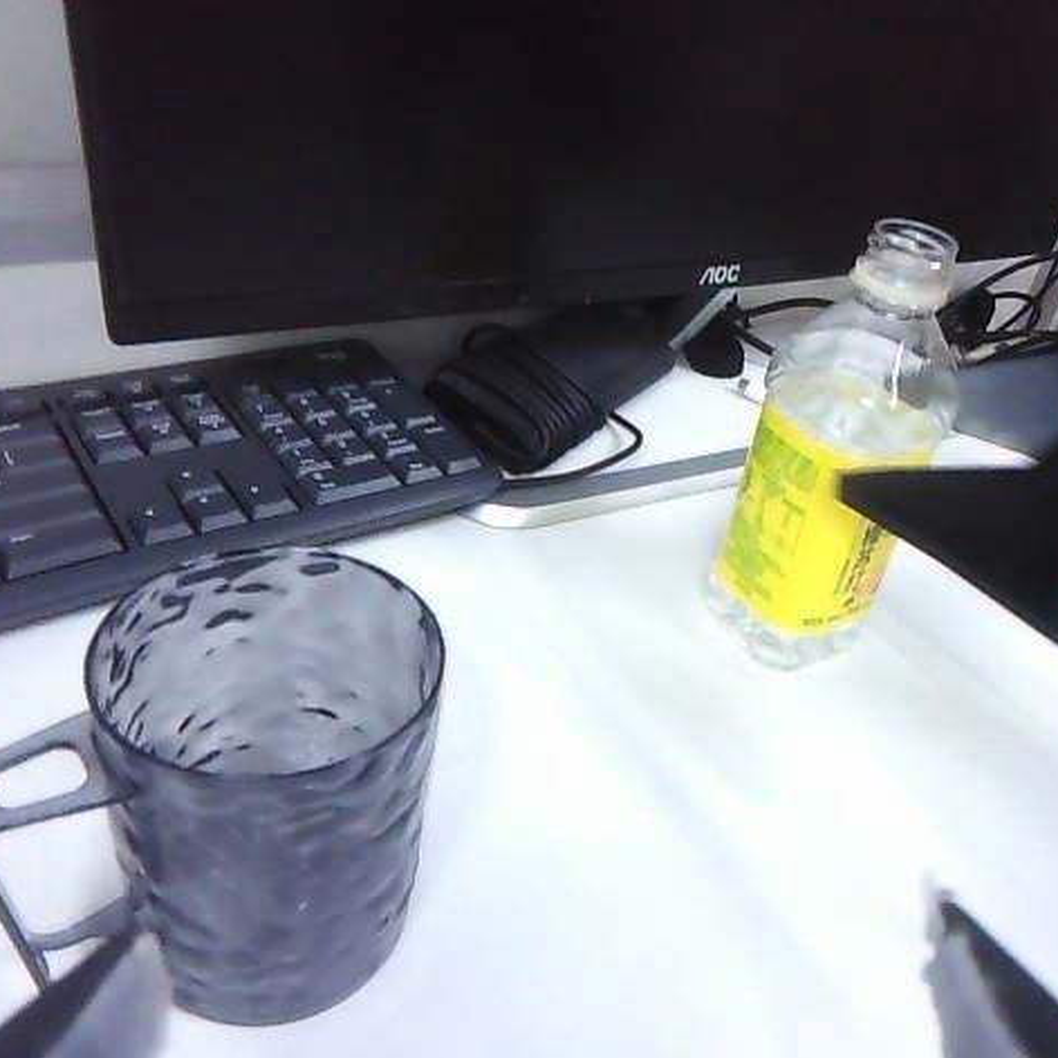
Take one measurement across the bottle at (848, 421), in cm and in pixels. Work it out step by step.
Real size ≈ 16.8 cm
Edges: (748, 645), (935, 228)
Apparent size = √((935 - 748)² + (645 - 228)²) = 457 px
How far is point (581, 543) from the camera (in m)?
0.44
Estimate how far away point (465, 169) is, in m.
0.39
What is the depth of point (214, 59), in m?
0.32
